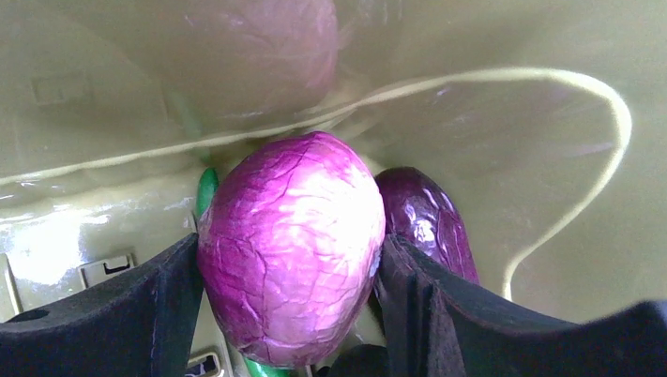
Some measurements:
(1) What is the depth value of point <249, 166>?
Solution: 11.9 centimeters
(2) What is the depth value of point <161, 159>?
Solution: 13.1 centimeters
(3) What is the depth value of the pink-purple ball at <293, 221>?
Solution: 10.8 centimeters
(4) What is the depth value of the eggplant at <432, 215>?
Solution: 15.3 centimeters
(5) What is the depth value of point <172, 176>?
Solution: 15.1 centimeters
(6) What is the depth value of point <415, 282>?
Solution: 10.0 centimeters
